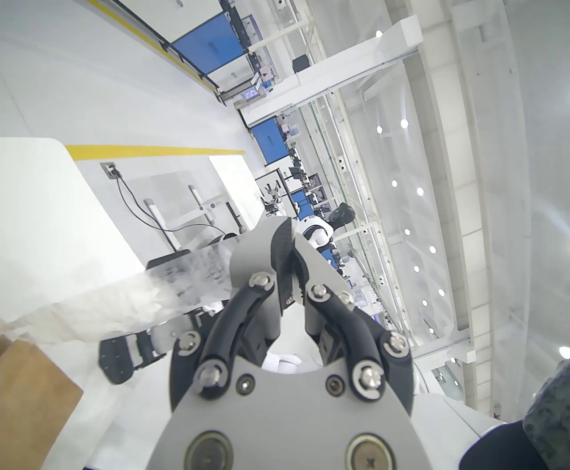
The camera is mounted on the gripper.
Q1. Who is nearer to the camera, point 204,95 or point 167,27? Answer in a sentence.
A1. Depth-wise, of point 204,95 and point 167,27, the nearer is point 167,27.

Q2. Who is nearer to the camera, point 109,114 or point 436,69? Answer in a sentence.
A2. Depth-wise, of point 109,114 and point 436,69, the nearer is point 109,114.

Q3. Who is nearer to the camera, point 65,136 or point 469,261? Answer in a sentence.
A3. Depth-wise, of point 65,136 and point 469,261, the nearer is point 65,136.

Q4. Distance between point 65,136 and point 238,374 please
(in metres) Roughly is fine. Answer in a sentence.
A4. distance from point 65,136 to point 238,374 is roughly 1.8 m

